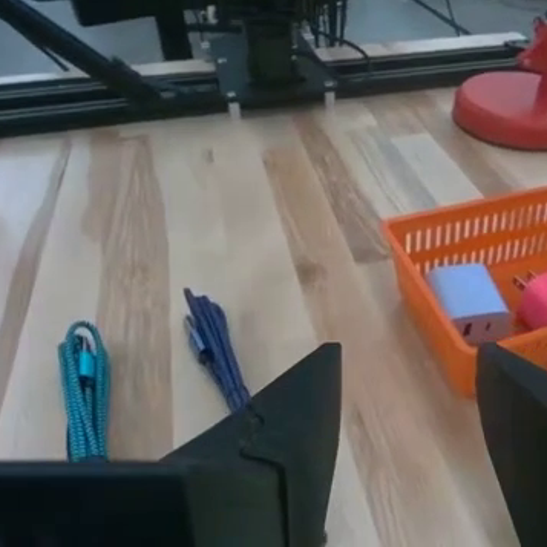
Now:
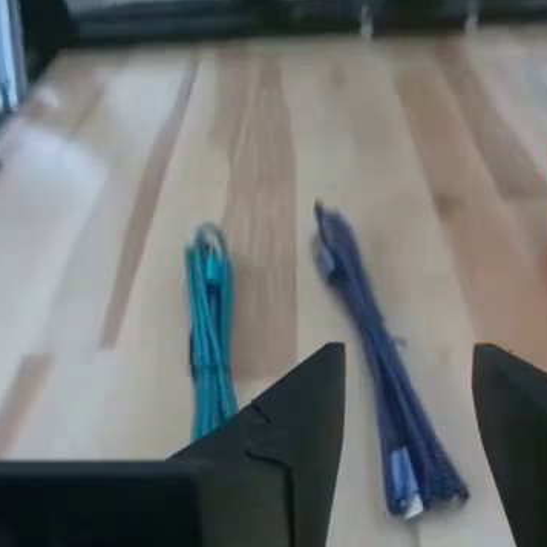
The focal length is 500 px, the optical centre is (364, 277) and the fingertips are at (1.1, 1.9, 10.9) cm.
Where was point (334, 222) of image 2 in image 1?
[203, 303]
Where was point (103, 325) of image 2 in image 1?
out of view
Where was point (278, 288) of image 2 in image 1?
[153, 373]
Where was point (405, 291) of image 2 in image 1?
[271, 363]
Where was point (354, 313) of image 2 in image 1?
[224, 390]
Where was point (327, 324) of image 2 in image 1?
[200, 402]
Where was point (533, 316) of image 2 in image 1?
[383, 370]
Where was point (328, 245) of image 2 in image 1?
[198, 326]
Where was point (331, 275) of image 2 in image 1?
[202, 354]
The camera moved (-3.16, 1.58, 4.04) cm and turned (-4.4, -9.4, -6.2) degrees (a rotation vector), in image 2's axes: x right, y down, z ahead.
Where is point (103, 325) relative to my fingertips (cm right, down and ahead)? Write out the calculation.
In image 1: out of view, so can't triangulate
Depth by eye ~ 25.3 cm
Right of the camera = (x - centre x) * depth / focal length = (103 - 364) * 25.3 / 500 = -13.2 cm
Down from the camera = (y - centre y) * depth / focal length = (325 - 277) * 25.3 / 500 = 2.4 cm
From the fingertips = (right, down, depth) - fingertips = (-13.2, 2.4, 25.3) - (1.1, 1.9, 10.9) = (-14.3, 0.5, 14.4) cm
Between the fingers? no
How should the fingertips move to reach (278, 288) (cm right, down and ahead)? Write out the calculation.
In image 1: (153, 373)
Lens distortion: small
Without the rotation = (153, 373) rotated by (4.4, 9.4, 6.2) degrees = (239, 312)
Shift in x = 239 - 278 = -39 px
Pixels from centre = 239 - 364 = -125 px
Depth = (focal length * move right - pixels from centre * move ahead) / shift = (500 * (-3.16) - (-125) * 4.04) / (-39) = (-1580 - (-505)) / (-39) = -1075 / (-39) = 27.6 cm
Right of the camera = (x - centre x) * depth / focal length = (278 - 364) * 27.6 / 500 = -4.7 cm
Down from the camera = (y - centre y) * depth / focal length = (288 - 277) * 27.6 / 500 = 0.6 cm
From the fingertips = (right, down, depth) - fingertips = (-4.7, 0.6, 27.6) - (1.1, 1.9, 10.9) = (-5.8, -1.3, 16.7) cm
Between the fingers? no
